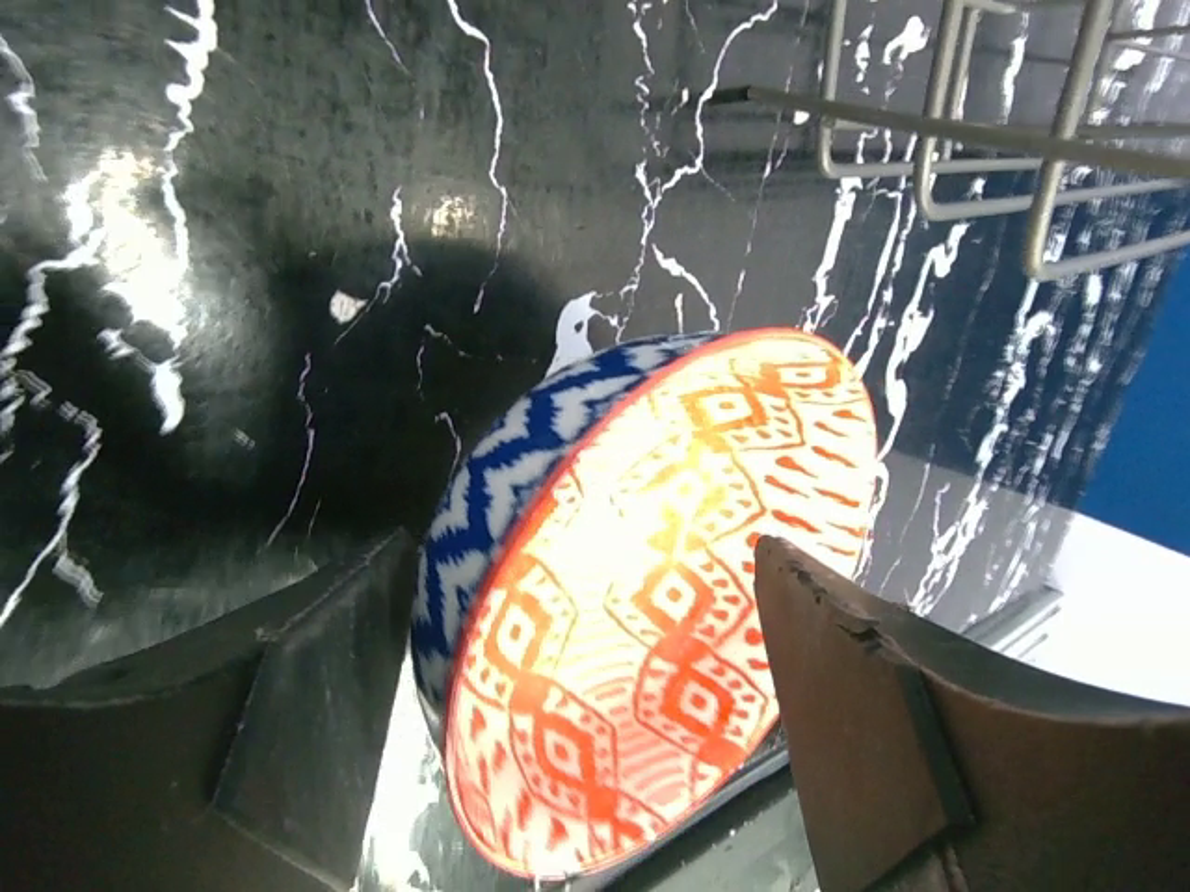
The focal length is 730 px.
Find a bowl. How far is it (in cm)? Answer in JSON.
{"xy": [588, 642], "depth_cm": 18.4}
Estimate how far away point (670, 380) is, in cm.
11.3
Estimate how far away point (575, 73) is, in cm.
14.6
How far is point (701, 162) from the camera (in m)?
0.177
